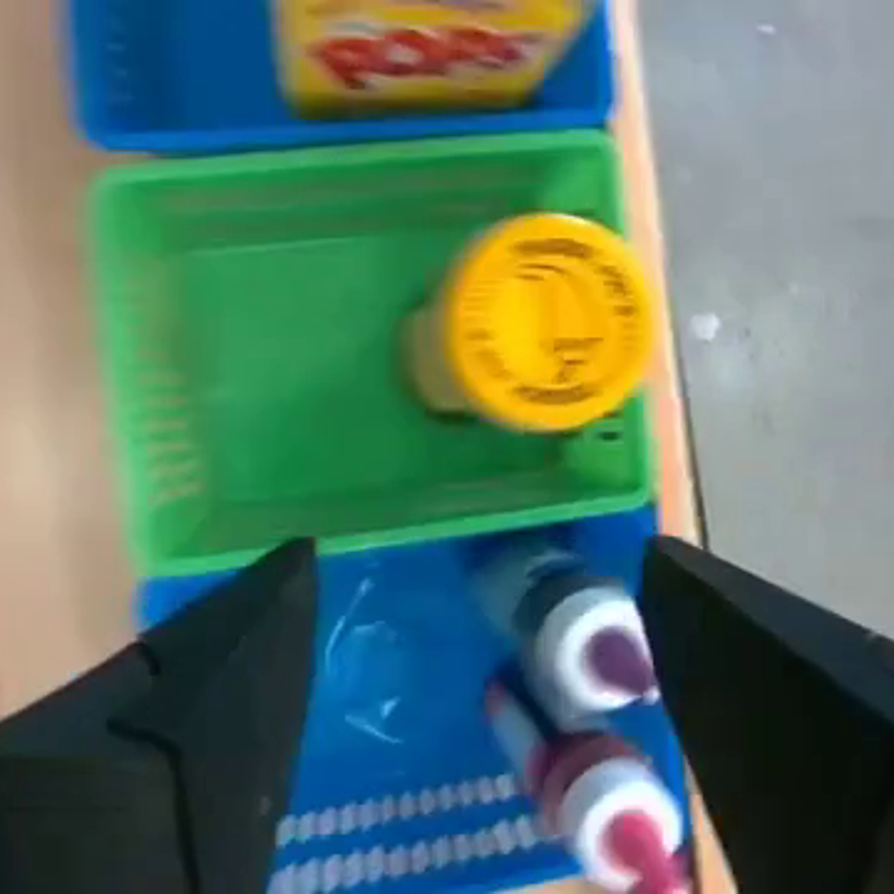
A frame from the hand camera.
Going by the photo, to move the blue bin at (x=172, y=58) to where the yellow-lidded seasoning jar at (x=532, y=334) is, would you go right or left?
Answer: right
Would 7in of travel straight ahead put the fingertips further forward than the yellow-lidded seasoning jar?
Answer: yes
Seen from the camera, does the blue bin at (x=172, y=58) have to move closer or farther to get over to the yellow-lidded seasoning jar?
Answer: closer
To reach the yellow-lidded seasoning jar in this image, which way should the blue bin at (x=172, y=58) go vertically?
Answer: down
